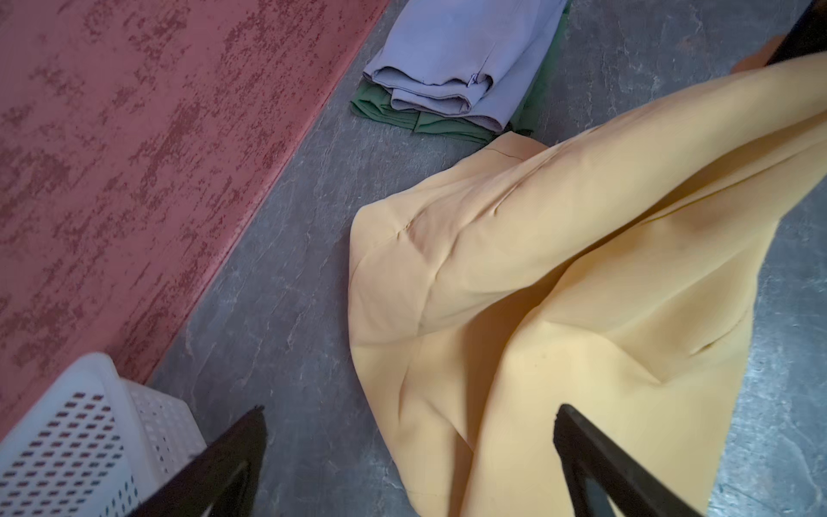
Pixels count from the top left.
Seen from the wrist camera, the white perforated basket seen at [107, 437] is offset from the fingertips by 32.4 cm to the left.
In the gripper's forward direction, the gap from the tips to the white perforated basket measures 13.3 cm.
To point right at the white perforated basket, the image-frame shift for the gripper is down.
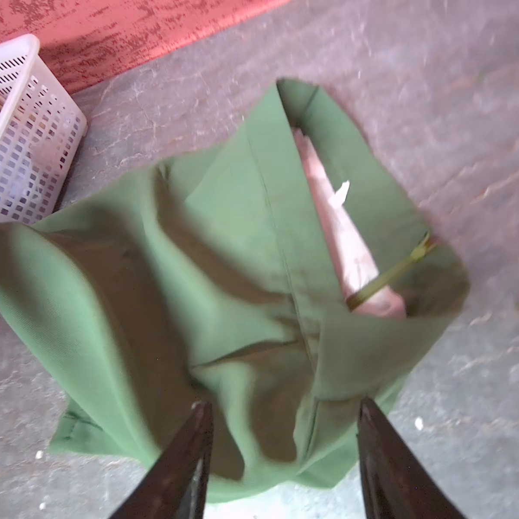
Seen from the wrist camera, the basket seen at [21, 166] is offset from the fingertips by 32.4 cm to the left.
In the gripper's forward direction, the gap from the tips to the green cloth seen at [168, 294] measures 14.7 cm.
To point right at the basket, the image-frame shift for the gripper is up.
